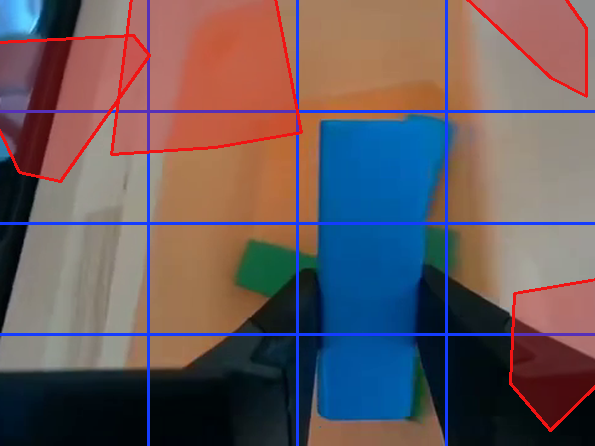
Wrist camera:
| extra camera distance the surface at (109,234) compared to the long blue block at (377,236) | 18.0 centimeters |
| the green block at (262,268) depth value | 19.9 centimeters |
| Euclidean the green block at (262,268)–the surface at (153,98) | 17.4 centimeters |
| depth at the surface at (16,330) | 27.7 centimeters |
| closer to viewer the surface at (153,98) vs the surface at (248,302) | the surface at (248,302) |
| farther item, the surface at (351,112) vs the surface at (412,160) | the surface at (351,112) |
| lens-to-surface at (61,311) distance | 26.6 centimeters |
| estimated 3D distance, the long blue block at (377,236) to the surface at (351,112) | 15.0 centimeters |
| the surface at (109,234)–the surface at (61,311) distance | 5.7 centimeters |
